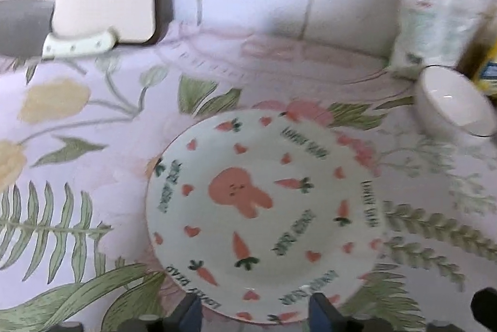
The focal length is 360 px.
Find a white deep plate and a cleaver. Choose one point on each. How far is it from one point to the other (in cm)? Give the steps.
White deep plate: at (265, 214), depth ≈ 31.8 cm
Cleaver: at (15, 28), depth ≈ 38.5 cm
Difference in the image plane ≈ 44.1 cm
Depth difference = 38.5 - 31.8 = 6.7 cm
Total distance = sqrt(difference in the image plane^2 + depth difference^2) = sqrt(44.1^2 + 6.7^2) = 44.6 cm
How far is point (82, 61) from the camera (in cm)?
41.5
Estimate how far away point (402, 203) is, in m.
0.37
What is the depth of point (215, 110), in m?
0.40
